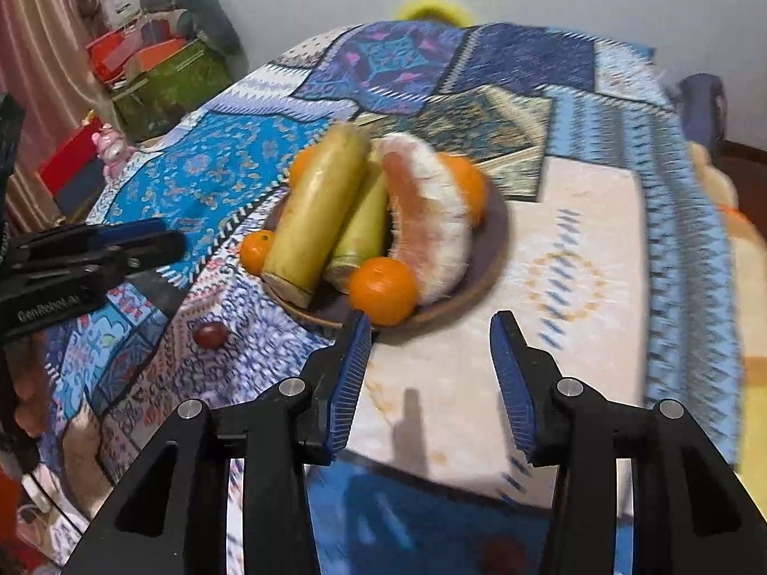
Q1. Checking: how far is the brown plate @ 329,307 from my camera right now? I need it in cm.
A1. 20.7 cm or so.

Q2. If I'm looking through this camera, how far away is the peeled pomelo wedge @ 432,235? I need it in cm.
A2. 19.6 cm, roughly.

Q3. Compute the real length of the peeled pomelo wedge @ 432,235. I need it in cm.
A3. That's around 9.4 cm.

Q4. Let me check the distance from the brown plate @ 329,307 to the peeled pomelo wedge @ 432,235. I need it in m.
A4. Estimated: 0.078 m.

